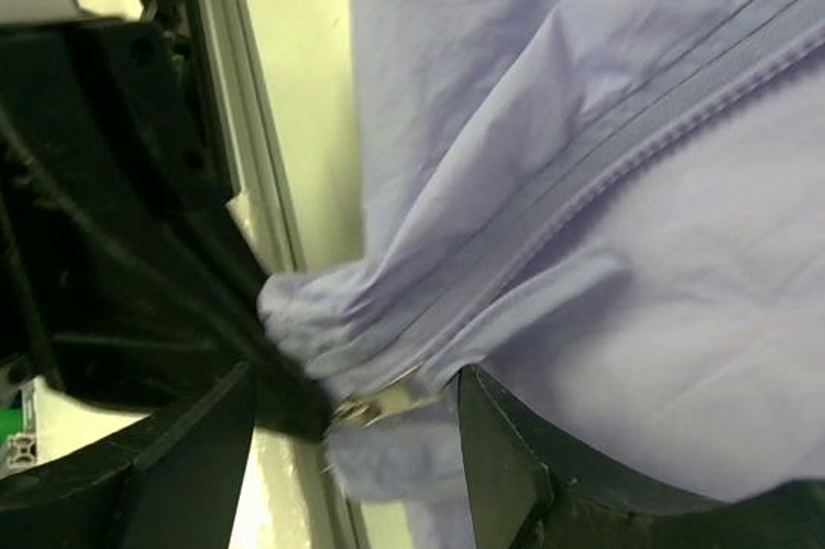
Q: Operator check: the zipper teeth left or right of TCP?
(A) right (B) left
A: A
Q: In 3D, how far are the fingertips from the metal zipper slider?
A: 1.3 cm
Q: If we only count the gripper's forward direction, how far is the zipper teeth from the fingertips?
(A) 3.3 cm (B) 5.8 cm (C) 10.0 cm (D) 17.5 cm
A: A
